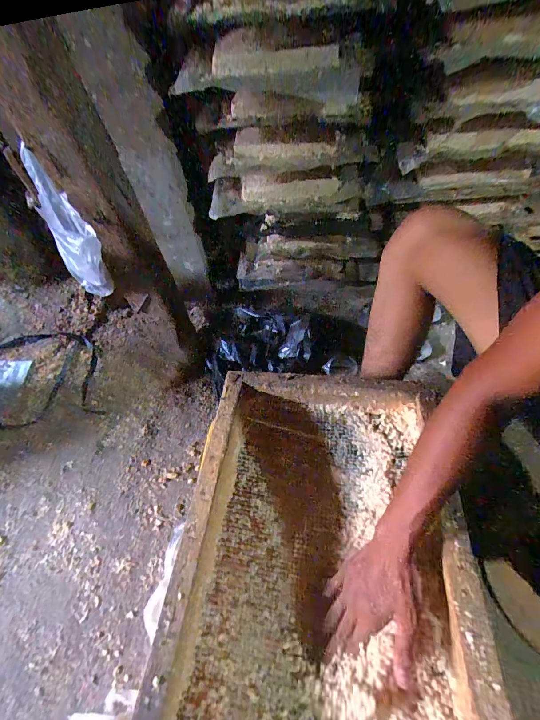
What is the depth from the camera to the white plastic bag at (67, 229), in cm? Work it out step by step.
Opposite edges: (21, 140), (103, 298)
Physical span across the view ≈ 32.3 cm
Span in the image = √((103 − 21)² + (298 − 140)²) = 178 px
Focal length ≈ 330 px
Distance from the camera = focal length × physical span ÷ span in the image = 330 × 32.3 ÷ 178 = 59.9 cm
